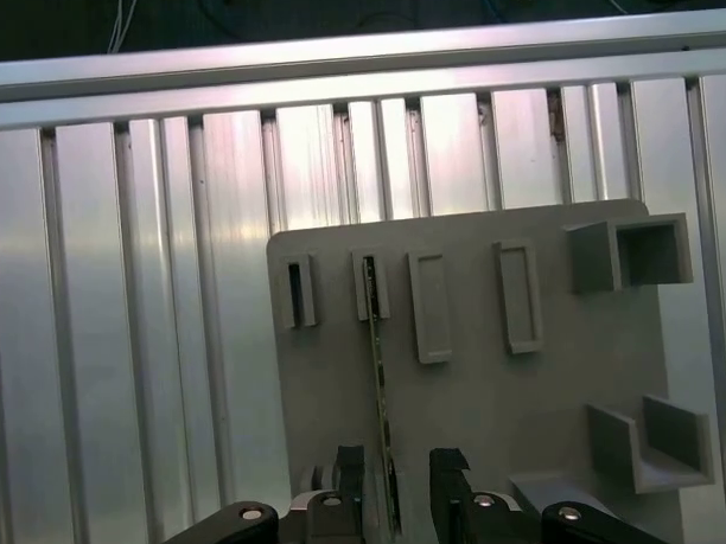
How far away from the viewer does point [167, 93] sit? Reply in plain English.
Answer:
The camera is 25.6cm from point [167, 93].
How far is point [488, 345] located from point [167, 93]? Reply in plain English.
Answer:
Looks like 22.0cm.
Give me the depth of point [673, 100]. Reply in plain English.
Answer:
Looks like 26.3cm.
